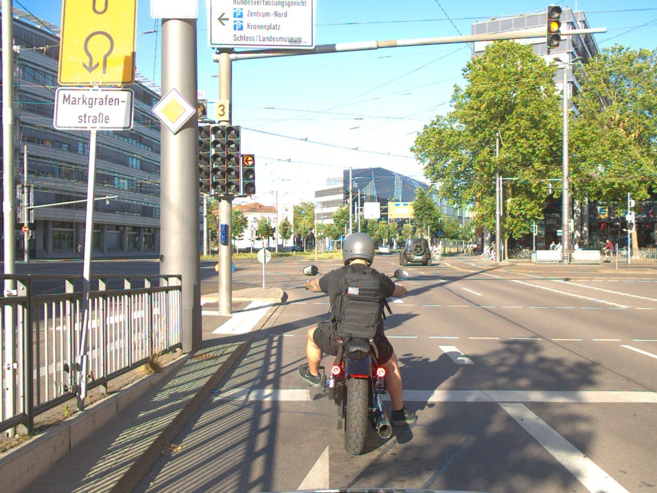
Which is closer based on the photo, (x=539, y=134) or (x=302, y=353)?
(x=302, y=353)

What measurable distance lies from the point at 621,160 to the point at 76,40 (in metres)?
60.9

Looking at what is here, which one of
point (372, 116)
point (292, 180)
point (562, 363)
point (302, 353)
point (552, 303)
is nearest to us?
point (562, 363)

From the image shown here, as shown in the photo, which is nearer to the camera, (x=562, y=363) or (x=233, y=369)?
(x=233, y=369)

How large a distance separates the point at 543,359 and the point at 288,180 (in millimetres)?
36008

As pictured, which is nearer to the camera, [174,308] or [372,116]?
[174,308]

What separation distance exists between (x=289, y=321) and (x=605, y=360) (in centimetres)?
605

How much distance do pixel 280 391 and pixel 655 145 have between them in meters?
61.6

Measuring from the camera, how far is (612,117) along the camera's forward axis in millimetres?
63097

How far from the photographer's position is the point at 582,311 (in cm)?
1570

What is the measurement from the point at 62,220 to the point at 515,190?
5170cm

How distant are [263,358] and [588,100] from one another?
213 feet

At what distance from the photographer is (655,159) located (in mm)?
60833

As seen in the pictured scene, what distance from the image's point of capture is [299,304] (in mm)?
16424

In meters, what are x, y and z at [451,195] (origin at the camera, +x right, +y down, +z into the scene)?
(12.64, -4.95, 67.71)

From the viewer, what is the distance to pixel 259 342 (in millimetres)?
10343

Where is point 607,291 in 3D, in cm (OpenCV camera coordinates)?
(940, 145, 2207)

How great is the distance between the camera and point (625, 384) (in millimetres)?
7412

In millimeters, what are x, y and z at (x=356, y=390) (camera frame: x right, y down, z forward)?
(194, 952, 4609)

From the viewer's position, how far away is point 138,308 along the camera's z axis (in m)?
6.43

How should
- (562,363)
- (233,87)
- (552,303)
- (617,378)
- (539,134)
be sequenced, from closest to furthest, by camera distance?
(617,378) → (562,363) → (233,87) → (552,303) → (539,134)

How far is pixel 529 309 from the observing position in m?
16.2

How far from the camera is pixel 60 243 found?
264 feet
